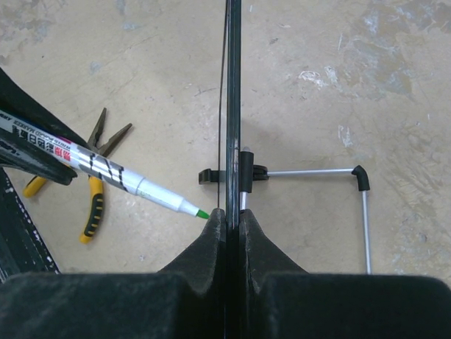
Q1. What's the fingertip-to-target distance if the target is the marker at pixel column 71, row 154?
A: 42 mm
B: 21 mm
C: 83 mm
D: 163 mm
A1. C

